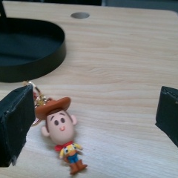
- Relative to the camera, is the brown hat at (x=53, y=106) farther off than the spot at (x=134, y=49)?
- No
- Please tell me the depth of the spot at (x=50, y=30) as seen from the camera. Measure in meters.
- About 0.310m.
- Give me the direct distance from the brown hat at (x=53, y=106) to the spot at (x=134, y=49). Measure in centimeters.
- Approximately 20.5cm.
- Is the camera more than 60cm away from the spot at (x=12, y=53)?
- No
